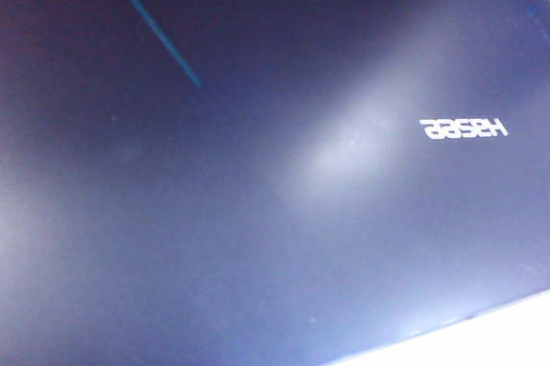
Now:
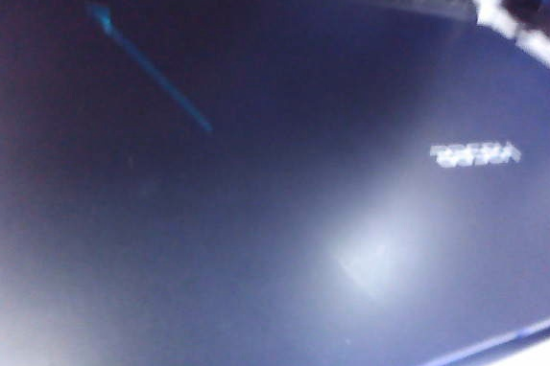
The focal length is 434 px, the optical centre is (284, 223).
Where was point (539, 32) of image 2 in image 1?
out of view
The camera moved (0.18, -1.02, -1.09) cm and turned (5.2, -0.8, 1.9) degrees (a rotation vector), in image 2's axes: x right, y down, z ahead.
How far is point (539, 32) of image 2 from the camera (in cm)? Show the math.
In image 1: out of view, so can't triangulate
Depth ≈ 46.1 cm
